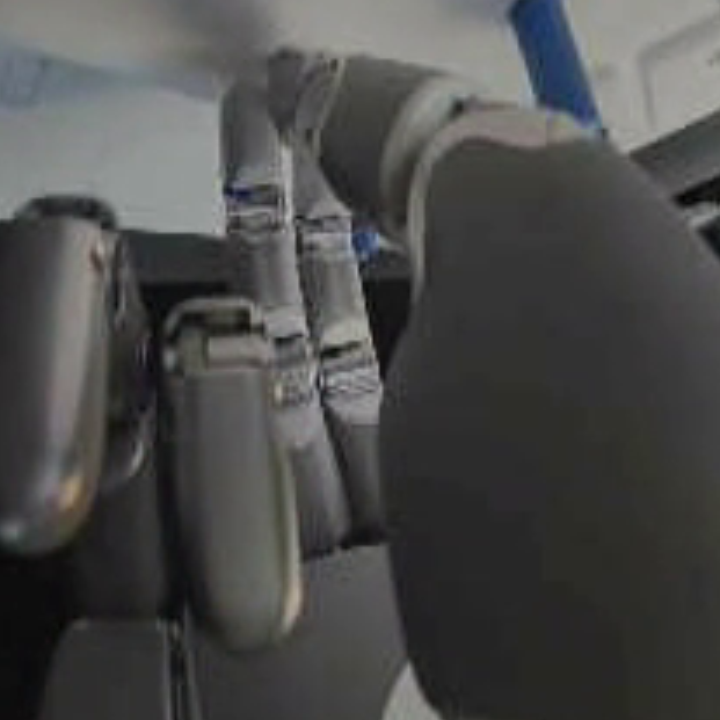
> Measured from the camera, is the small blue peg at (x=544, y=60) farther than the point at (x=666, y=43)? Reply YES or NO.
NO
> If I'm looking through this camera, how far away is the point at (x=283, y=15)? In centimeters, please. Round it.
~11 centimeters
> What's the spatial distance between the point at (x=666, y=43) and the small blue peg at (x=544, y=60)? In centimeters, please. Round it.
~11 centimeters
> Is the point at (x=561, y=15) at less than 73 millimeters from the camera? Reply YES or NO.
NO
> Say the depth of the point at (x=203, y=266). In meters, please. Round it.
~0.33 meters
